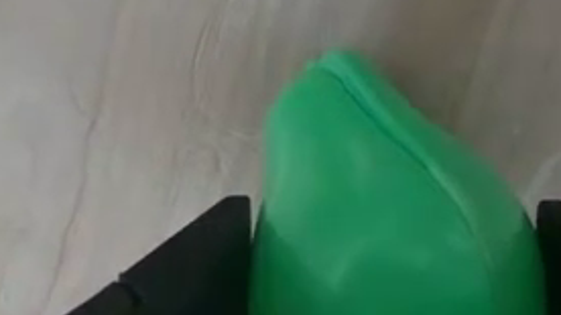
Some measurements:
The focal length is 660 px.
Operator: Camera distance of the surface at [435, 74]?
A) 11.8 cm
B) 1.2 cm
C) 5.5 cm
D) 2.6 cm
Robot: A
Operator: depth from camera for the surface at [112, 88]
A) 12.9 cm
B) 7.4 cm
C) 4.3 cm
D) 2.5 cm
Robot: A
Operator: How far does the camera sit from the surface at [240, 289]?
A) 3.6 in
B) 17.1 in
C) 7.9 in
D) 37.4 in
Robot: A
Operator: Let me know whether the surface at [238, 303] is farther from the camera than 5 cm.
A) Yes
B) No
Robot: A
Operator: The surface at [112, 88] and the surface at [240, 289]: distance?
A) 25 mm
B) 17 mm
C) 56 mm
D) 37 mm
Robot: C
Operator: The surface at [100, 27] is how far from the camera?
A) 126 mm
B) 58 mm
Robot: A
